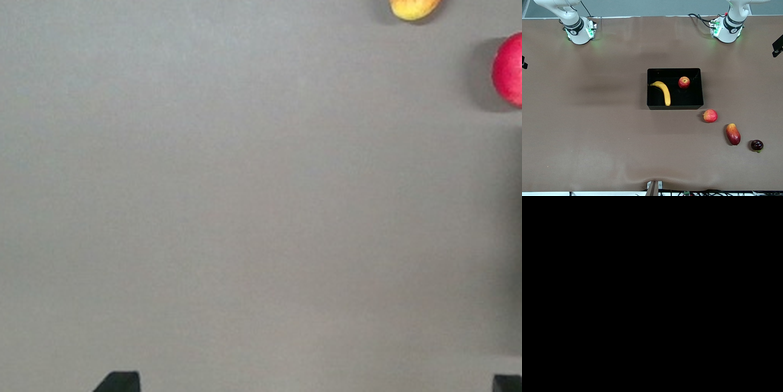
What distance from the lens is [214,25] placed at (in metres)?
0.635

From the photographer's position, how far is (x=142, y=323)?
71.0 centimetres

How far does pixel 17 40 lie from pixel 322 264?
16.07 inches

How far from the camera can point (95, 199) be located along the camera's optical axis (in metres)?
0.695

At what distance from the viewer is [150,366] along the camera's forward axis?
718 millimetres

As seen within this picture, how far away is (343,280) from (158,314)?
21.4cm

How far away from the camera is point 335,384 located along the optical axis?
67.6 cm

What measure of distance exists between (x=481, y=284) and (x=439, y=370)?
110 mm

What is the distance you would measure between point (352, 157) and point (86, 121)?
292 mm

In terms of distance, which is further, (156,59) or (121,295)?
(121,295)

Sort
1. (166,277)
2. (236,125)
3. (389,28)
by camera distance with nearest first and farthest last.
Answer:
(389,28) < (236,125) < (166,277)

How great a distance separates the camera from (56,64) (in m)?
0.677

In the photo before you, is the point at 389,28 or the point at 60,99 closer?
the point at 389,28

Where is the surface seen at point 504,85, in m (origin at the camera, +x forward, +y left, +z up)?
(0.533, -0.229, 0.105)

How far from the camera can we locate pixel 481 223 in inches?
24.10

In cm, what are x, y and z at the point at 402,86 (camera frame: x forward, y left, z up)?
(60.4, -14.8, 11.4)

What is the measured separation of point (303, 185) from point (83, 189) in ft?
0.805

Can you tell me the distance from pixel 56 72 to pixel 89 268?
21.9cm

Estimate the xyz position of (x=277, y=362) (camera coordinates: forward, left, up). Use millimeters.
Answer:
(686, -20, -188)

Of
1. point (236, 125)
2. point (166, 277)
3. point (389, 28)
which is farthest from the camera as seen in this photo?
point (166, 277)

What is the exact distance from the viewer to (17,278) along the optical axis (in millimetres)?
731

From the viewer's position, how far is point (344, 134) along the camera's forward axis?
625 millimetres

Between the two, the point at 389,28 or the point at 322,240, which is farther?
the point at 322,240
